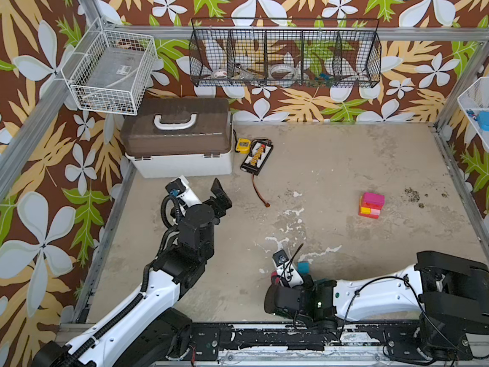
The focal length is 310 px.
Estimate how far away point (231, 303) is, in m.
0.82
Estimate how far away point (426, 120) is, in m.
1.27
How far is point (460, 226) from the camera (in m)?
0.96
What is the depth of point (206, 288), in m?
0.84
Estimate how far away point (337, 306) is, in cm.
56.0
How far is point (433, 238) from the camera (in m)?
0.95
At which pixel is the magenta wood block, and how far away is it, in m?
(375, 206), 0.940 m
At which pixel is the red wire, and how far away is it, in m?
(267, 203), 1.001 m
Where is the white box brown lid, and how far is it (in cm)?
(202, 133), 89.0 cm
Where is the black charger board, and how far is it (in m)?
(261, 148), 1.128 m
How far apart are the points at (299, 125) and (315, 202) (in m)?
0.38
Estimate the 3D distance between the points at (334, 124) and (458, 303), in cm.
87.9
